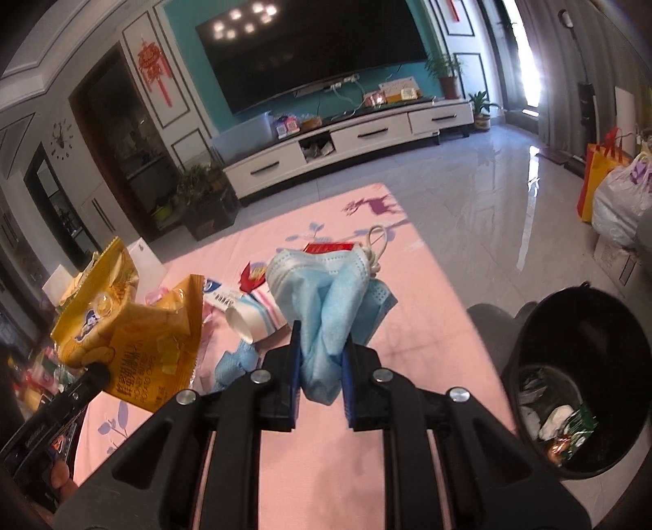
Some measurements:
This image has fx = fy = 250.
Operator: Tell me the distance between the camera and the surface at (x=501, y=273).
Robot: The estimated depth of the surface at (x=501, y=273) from the camera is 0.721 meters.
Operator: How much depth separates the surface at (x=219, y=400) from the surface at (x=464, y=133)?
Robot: Relative to the surface at (x=219, y=400), the surface at (x=464, y=133) is further back by 1.656 meters.
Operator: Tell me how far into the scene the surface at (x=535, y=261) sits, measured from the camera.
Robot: The estimated depth of the surface at (x=535, y=261) from the camera is 0.689 meters.
